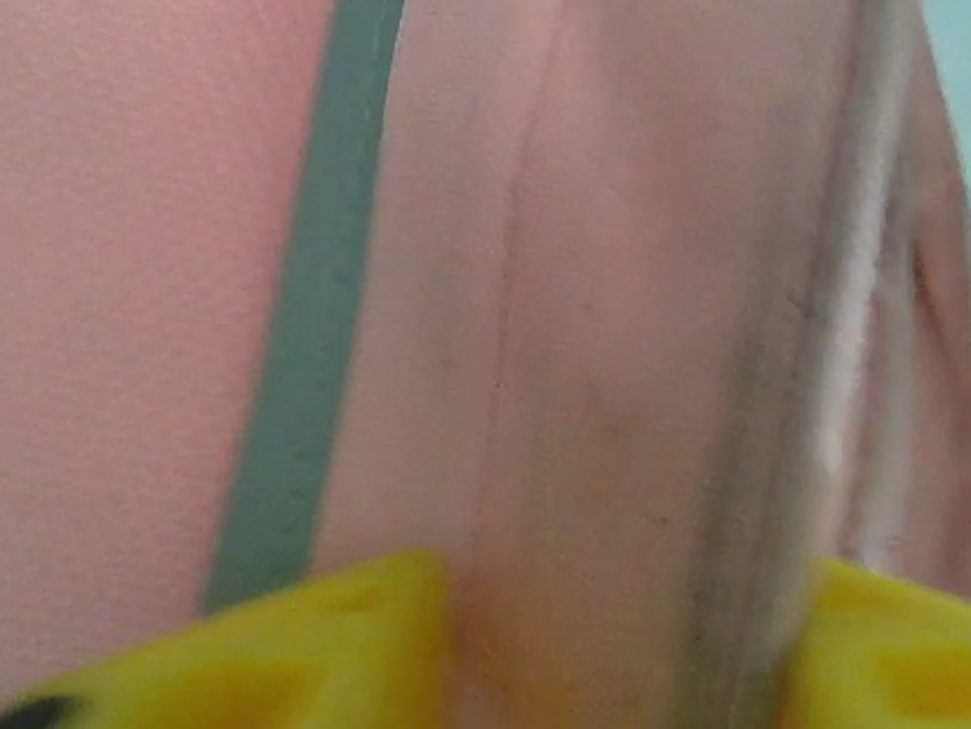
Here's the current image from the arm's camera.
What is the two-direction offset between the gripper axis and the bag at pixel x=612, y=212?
0.001m to the right, 0.036m up
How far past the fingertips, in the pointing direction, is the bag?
0.013m
